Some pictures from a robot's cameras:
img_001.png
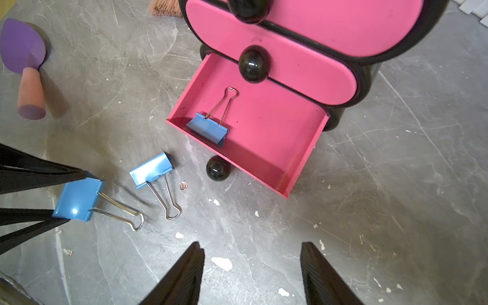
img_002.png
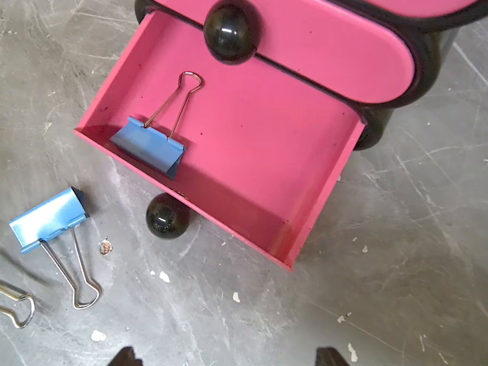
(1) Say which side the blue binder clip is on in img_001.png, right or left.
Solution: left
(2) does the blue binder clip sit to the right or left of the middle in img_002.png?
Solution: left
